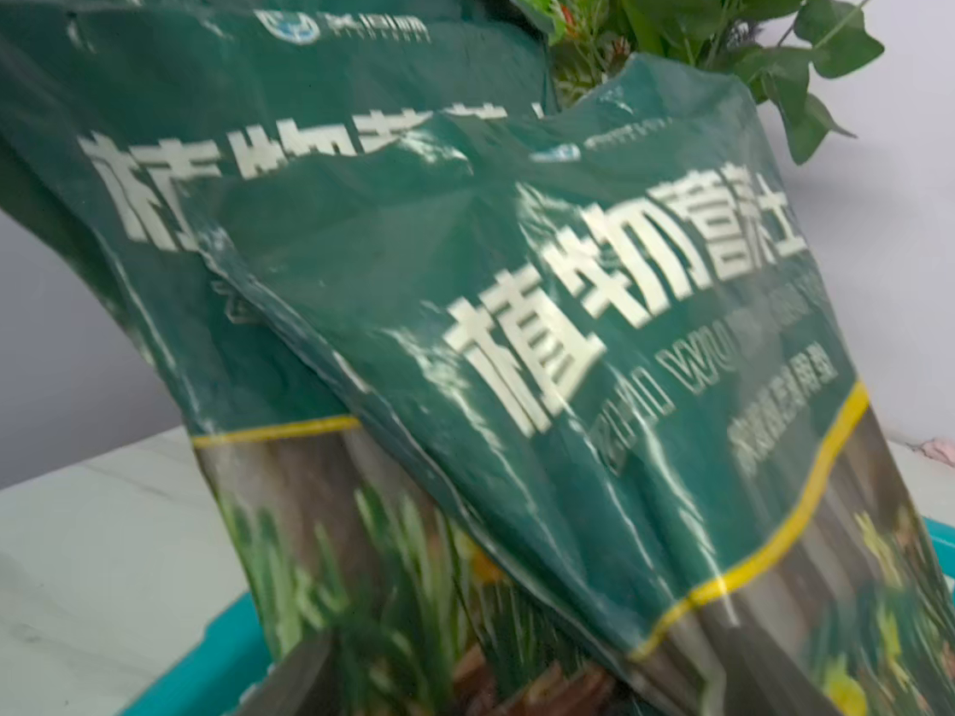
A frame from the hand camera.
Alignment to the dark green fertilizer bag seen at x=549, y=295, two components please: lateral and vertical. (in centimetres) A rough figure will do. Format: JSON Count right and down as positive. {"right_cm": 0, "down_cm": -4}
How much more must the gripper move forward for its fingers to be level with the dark green fertilizer bag seen at x=549, y=295? (in centimetres) A rough figure will do. Format: JSON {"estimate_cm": 6}
